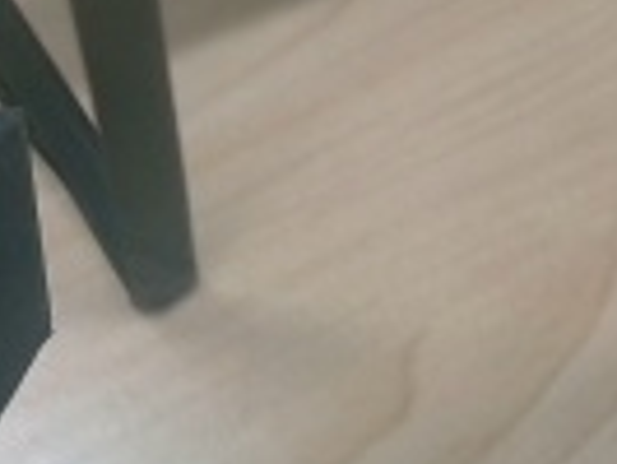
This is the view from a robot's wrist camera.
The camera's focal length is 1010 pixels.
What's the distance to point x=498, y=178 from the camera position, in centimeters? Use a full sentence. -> Point x=498, y=178 sits 27.9 cm from the camera.
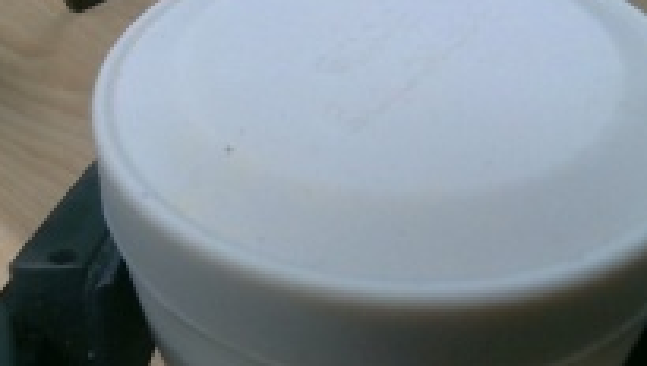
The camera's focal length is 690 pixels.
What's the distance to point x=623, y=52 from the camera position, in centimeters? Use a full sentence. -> Point x=623, y=52 sits 7.1 cm from the camera.
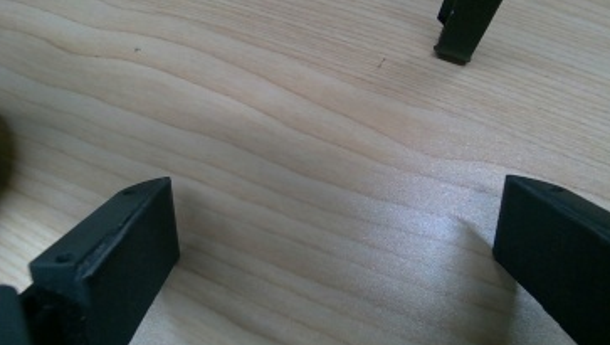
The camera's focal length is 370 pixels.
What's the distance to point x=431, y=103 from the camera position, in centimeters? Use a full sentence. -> Point x=431, y=103 sits 9.2 cm from the camera.
